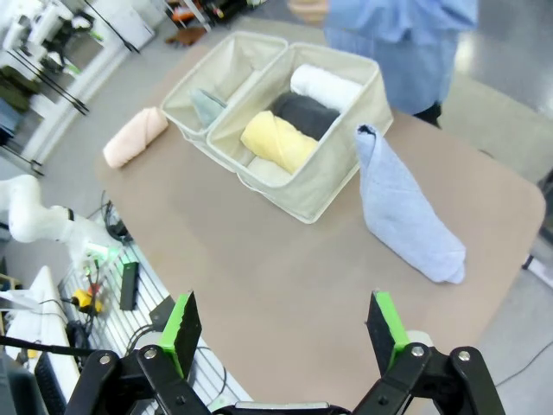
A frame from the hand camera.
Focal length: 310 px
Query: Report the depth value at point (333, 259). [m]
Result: Its depth is about 0.522 meters.
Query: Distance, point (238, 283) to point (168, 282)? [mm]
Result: My estimate is 177 millimeters.
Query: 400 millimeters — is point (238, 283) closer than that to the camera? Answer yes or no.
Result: no
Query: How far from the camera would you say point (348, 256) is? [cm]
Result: Approximately 51.3 centimeters.
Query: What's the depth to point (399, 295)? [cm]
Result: I'd estimate 45.5 centimeters.
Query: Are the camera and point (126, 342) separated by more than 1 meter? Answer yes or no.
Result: no
